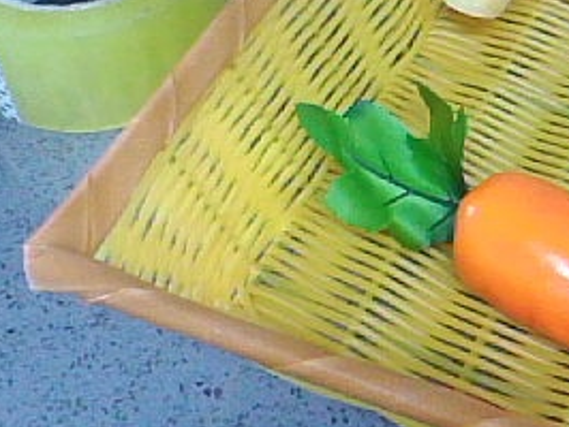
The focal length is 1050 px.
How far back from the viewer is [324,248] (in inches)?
13.62

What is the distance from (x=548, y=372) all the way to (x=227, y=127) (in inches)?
4.84

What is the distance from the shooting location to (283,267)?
0.343m

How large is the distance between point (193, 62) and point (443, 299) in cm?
10.6

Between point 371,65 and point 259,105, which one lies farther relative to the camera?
point 371,65

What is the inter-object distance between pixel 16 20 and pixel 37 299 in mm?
99

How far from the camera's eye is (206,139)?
317 mm

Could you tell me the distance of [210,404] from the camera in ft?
1.082

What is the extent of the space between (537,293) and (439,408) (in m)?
0.080

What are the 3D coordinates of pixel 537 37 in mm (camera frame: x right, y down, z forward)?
(99, -69, 408)

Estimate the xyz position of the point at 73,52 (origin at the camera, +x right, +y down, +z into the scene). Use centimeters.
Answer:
(-7.3, -5.6, 38.5)

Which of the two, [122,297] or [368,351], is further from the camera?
[368,351]

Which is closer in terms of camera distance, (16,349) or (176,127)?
(176,127)

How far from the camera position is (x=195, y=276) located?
1.034 ft

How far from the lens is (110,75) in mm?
397

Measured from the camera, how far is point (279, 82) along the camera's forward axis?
34.2cm

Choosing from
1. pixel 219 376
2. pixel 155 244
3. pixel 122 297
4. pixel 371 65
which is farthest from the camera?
pixel 371 65

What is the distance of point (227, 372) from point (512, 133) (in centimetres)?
13.6

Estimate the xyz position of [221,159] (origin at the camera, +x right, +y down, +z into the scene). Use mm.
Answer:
(-19, -16, 322)

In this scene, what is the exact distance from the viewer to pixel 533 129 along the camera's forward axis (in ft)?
1.245

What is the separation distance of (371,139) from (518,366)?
0.280 ft

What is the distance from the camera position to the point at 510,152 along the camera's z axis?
0.373 meters

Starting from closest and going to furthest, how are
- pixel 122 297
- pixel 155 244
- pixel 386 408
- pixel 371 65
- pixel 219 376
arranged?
pixel 386 408 < pixel 122 297 < pixel 155 244 < pixel 219 376 < pixel 371 65
